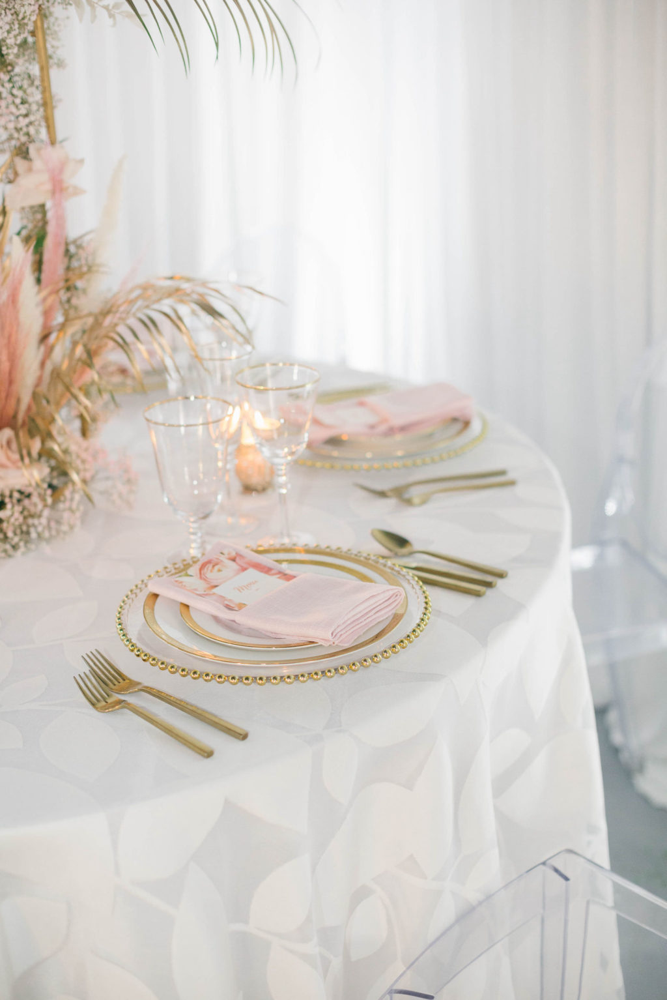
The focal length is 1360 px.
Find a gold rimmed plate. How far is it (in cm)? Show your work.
Position in the image: (273, 663)
Edges: (126, 642), (428, 609)
Size in pixels = √((428 - 126)² + (642 - 609)²) = 304 px
Actual size ≈ 32.1 cm
Depth = focal length × actual size / size in pixels = 1360 × 32.1 / 304 = 143.6 cm
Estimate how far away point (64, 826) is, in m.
1.22
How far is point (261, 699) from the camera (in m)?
1.36
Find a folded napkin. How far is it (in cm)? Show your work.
Position in the image: (279, 598)
Edges: (154, 578), (387, 614)
Size in pixels = √((387 - 154)² + (614 - 578)²) = 236 px
Actual size ≈ 25.3 cm
Depth = focal length × actual size / size in pixels = 1360 × 25.3 / 236 = 145.8 cm
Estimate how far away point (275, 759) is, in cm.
127.6
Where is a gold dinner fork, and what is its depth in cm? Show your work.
Position in the image: (170, 699)
Edges: (81, 657), (247, 737)
Size in pixels = √((247 - 81)² + (737 - 657)²) = 184 px
Actual size ≈ 18.6 cm
Depth = focal length × actual size / size in pixels = 1360 × 18.6 / 184 = 137.5 cm
